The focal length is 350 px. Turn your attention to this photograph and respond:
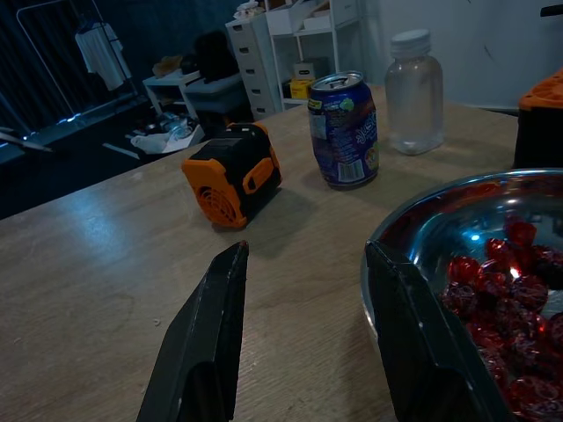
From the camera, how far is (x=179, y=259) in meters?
0.306

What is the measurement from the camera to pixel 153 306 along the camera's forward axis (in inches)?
10.52

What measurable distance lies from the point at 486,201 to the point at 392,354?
0.548 feet

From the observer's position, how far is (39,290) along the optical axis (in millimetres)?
322

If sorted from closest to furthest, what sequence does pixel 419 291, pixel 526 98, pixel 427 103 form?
pixel 419 291
pixel 526 98
pixel 427 103

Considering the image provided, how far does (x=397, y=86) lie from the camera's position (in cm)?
34.6

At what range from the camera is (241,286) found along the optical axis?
0.091m

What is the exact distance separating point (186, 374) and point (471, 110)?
0.467 meters

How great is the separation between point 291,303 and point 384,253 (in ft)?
0.487

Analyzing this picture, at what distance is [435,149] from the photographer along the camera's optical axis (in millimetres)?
368

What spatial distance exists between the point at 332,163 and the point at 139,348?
22.4 cm

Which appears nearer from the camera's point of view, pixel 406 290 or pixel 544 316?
pixel 406 290

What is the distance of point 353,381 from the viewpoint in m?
0.183

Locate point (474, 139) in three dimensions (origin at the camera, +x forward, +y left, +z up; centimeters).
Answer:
(36.8, -20.4, 7.5)

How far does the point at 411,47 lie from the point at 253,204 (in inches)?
8.08

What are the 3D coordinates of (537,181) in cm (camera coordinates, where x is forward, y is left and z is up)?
(19.7, -14.5, 1.6)

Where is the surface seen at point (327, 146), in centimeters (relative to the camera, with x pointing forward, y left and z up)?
(32.5, -4.3, 6.0)

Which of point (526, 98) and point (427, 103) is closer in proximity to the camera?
point (526, 98)

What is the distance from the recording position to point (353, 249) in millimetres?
266

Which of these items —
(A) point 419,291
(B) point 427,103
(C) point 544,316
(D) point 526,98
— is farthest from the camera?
(B) point 427,103

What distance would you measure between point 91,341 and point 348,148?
0.261m

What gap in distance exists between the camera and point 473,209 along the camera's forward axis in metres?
0.213

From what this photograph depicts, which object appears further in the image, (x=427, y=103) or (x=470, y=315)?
(x=427, y=103)
